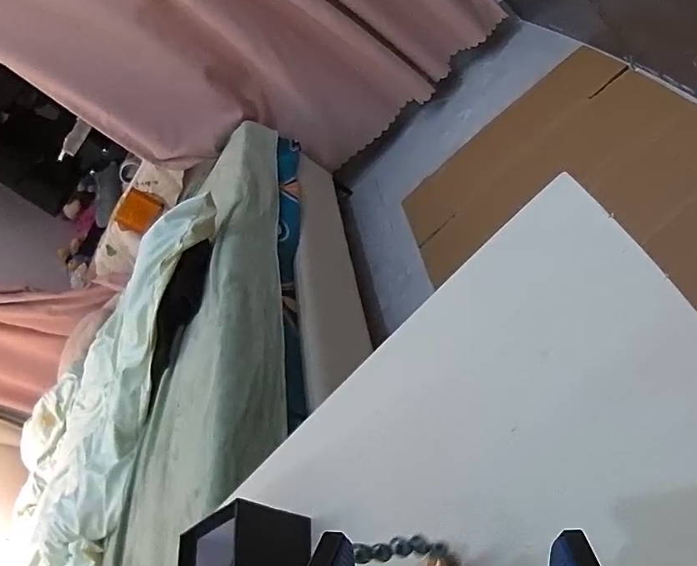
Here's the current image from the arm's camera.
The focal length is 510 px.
the depth at the box at column 267, row 550? Answer: It's 29.3 cm away.
Guess how far pixel column 312, row 70 is from the lens. Answer: It's about 151.9 cm away.
Is it pixel column 319, row 384 or pixel column 356, row 144 that's farther from the camera? Answer: The more distant is pixel column 356, row 144.
depth from camera for pixel column 444, row 565 Answer: It's 21.6 cm away.
